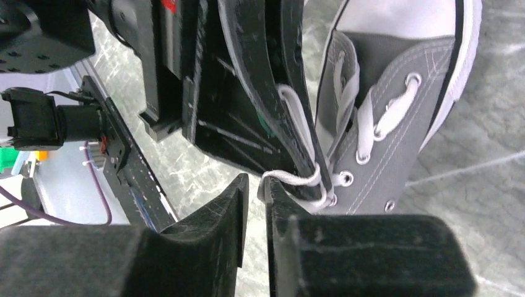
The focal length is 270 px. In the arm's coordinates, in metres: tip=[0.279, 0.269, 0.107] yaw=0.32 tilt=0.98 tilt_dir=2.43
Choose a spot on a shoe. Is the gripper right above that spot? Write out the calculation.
Shoe: at (402, 43)
Spot straight below the gripper: (331, 161)
Offset right in the image ≈ 0.062 m
Offset up in the image ≈ 0.075 m
Image right, in the arm's axes = (cos(yaw), sin(yaw)) = (cos(0.32), sin(0.32)) = (0.949, 0.315)
Image up, in the arm's axes = (-sin(yaw), cos(yaw)) = (-0.315, 0.949)
Move = offset right · image right + offset up · image up = 0.062 · (0.949, 0.315) + 0.075 · (-0.315, 0.949) = (0.035, 0.091) m
New position = tip + move = (0.279, 0.269) + (0.035, 0.091) = (0.314, 0.360) m
Length of the move = √(0.035² + 0.091²) = 0.097 m
Lined up (within 0.02 m)? 0.097 ≥ 0.02, so no
